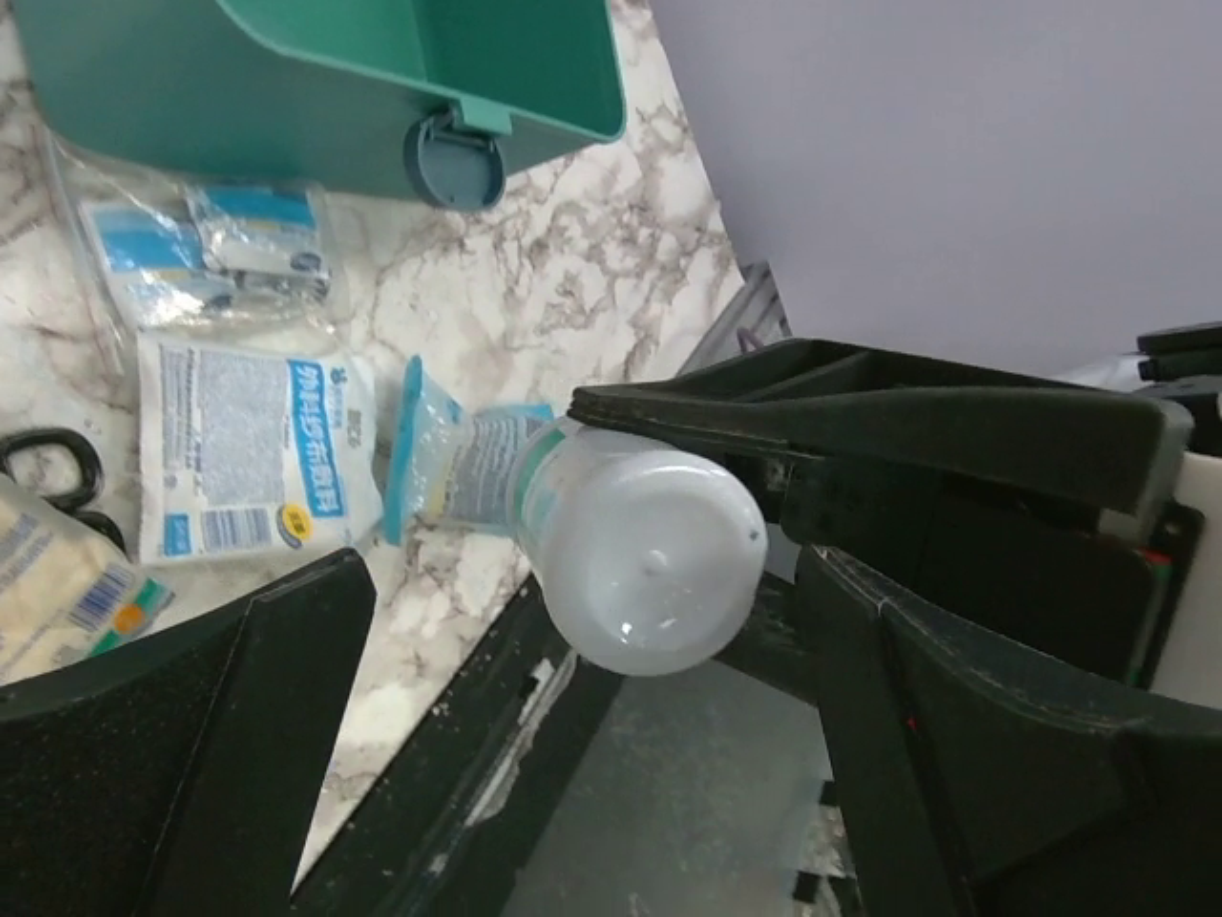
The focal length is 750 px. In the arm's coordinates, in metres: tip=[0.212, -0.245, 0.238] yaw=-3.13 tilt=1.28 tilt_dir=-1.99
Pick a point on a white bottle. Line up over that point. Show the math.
White bottle: at (642, 535)
Spot straight below the gripper: (581, 561)
Gap right in the picture ≈ 0.000 m
Gap up in the picture ≈ 0.004 m
Picture right, in the arm's axes = (cos(yaw), sin(yaw)) = (cos(-3.13), sin(-3.13)) = (-1.000, -0.012)
Picture up, in the arm's axes = (-sin(yaw), cos(yaw)) = (0.012, -1.000)
Move = gap right * picture right + gap up * picture up = 0.000 * (-1.000, -0.012) + 0.004 * (0.012, -1.000) = (0.000, -0.004) m
New position = tip + move = (0.212, -0.245) + (0.000, -0.004) = (0.212, -0.249) m
Distance to move = sqrt(0.000^2 + (-0.004)^2) = 0.004 m
Lined up before moving (within 0.02 m)? 0.004 < 0.02, so yes
